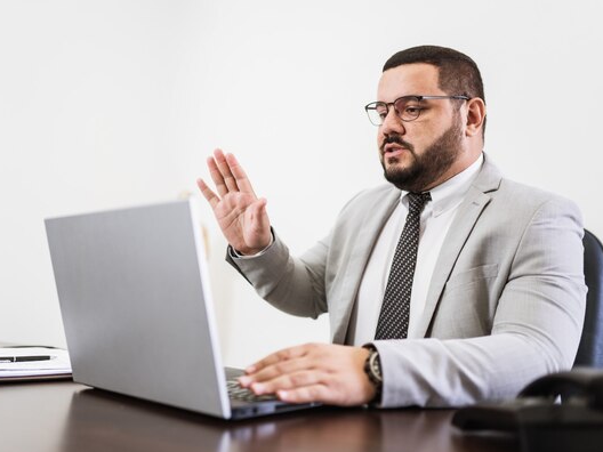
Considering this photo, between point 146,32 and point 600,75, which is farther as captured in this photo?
point 146,32

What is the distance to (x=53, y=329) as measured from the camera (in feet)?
11.3

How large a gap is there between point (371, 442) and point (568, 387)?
0.23 metres

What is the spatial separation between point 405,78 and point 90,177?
2.18 meters

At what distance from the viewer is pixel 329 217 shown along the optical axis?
3.12m

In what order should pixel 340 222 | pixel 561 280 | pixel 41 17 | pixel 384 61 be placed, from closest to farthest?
pixel 561 280 < pixel 340 222 < pixel 384 61 < pixel 41 17

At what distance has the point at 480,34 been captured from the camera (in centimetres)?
255

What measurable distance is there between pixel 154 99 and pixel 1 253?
3.76ft

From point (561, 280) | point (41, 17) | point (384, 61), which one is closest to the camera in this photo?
point (561, 280)

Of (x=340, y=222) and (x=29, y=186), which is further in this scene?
(x=29, y=186)

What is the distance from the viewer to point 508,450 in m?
0.82

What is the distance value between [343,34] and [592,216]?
135cm

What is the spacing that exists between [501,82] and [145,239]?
1.81 m

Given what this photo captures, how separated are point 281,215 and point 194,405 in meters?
2.44

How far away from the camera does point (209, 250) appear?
3.70m

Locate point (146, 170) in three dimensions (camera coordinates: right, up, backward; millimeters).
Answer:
(-797, 285, -3868)

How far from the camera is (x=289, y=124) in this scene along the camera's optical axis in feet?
11.0

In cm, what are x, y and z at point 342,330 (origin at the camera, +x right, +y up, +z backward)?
(10, -25, -183)

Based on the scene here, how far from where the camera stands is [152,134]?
3.90 metres

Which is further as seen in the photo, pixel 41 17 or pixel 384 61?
pixel 41 17

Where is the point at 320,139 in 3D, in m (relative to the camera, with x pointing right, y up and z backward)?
(0.08, 0.37, -3.19)

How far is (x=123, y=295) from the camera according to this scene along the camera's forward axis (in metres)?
1.04

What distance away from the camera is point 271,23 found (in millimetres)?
3479
